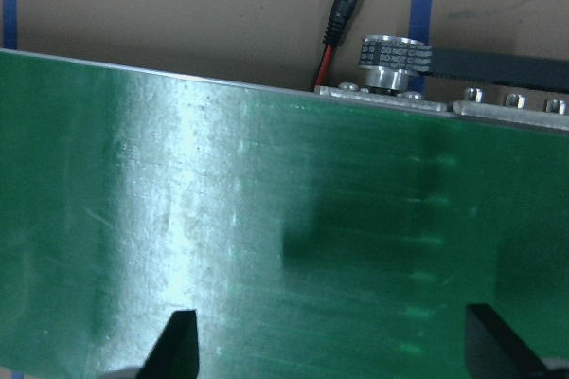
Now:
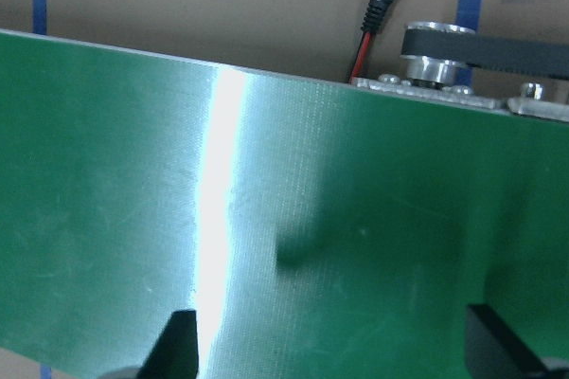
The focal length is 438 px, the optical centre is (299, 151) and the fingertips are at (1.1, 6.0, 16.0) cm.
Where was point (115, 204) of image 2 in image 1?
[93, 210]
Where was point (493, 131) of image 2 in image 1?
[442, 131]
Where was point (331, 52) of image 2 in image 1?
[296, 64]
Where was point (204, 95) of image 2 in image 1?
[179, 106]
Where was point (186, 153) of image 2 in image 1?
[165, 160]
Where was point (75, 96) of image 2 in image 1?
[50, 108]
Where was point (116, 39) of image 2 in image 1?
[90, 53]
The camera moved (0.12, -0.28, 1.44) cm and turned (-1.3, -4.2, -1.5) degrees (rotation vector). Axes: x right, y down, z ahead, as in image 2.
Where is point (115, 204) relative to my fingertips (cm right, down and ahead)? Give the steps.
Match in image 1: (93, 210)
Lens distortion: small
Without the rotation = (93, 210) rotated by (1.3, 4.2, 1.5) degrees = (130, 193)
Shift in x = 130 − 115 = 15 px
Pixels from centre = 130 − 299 = -169 px
Depth = (focal length × move right − pixels from centre × move ahead) ÷ shift = (438 × 0.12 − (-169) × 1.44) ÷ 15 = (52.56 − (-243.36)) ÷ 15 = 295.92 ÷ 15 = 19.7 cm
Right of the camera = (x − centre x) × depth ÷ focal length = (115 − 299) × 19.7 ÷ 438 = -8.3 cm
Down from the camera = (y − centre y) × depth ÷ focal length = (204 − 151) × 19.7 ÷ 438 = 2.4 cm
From the fingertips = (right, down, depth) − fingertips = (-8.3, 2.4, 19.7) − (1.1, 6.0, 16.0) = (-9.4, -3.6, 3.7) cm
Would closing now pinch that exact spot? no
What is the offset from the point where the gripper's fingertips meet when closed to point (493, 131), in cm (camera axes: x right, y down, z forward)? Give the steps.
Match in image 1: (442, 131)
Lens distortion: small
Without the rotation = (442, 131) rotated by (1.3, 4.2, 1.5) degrees = (479, 125)
Shift in x = 479 − 493 = -14 px
Pixels from centre = 479 − 299 = 180 px
Depth = (focal length × move right − pixels from centre × move ahead) ÷ shift = (438 × 0.12 − 180 × 1.44) ÷ (-14) = (52.56 − 259.2) ÷ (-14) = -206.64 ÷ (-14) = 14.8 cm
Right of the camera = (x − centre x) × depth ÷ focal length = (493 − 299) × 14.8 ÷ 438 = 6.6 cm
Down from the camera = (y − centre y) × depth ÷ focal length = (131 − 151) × 14.8 ÷ 438 = -0.7 cm
From the fingertips = (right, down, depth) − fingertips = (6.6, -0.7, 14.8) − (1.1, 6.0, 16.0) = (5.5, -6.7, -1.2) cm
Would closing now pinch that exact spot? no
